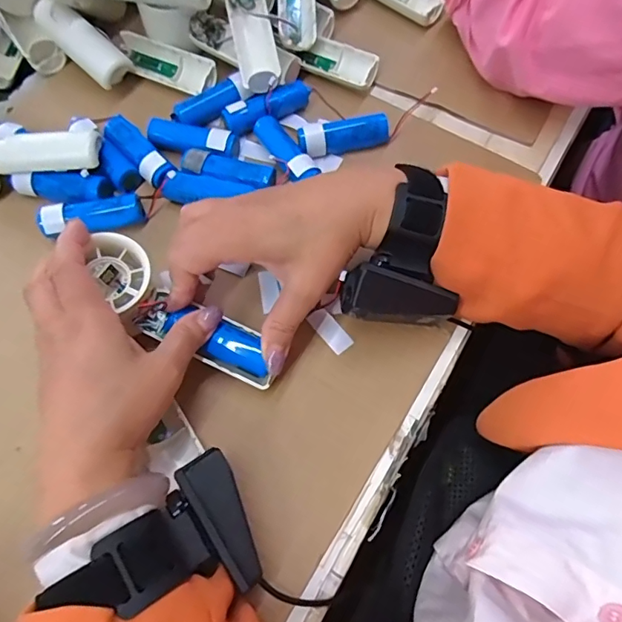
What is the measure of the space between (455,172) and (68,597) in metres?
0.300

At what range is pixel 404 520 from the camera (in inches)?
14.41

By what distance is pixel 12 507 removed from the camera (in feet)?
0.988

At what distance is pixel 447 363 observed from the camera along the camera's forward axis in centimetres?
33.7

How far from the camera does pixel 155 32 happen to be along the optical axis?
0.425 metres

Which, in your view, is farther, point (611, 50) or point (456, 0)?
point (456, 0)

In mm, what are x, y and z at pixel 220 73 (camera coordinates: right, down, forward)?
(-79, -209, 432)

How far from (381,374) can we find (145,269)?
17.0cm

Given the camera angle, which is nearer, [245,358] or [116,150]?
[245,358]

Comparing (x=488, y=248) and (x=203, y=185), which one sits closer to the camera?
(x=488, y=248)

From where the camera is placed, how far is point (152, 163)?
14.90 inches

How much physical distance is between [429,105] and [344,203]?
0.194m

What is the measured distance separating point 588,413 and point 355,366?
5.74 inches

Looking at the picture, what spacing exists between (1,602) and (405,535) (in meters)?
0.257

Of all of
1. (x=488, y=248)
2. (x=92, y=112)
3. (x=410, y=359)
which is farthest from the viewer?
(x=92, y=112)

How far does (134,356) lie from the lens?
26.9 cm

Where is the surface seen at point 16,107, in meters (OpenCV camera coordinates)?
(-0.259, -0.179, 0.433)

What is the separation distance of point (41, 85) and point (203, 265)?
0.292 m

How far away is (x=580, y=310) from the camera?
30.9cm

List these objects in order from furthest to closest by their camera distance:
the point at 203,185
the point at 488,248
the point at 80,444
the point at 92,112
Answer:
the point at 92,112 → the point at 203,185 → the point at 488,248 → the point at 80,444

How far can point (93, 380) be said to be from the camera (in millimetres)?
251

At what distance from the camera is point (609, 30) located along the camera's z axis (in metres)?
0.309

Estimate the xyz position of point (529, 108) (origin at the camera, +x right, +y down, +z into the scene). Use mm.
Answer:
(185, -171, 417)
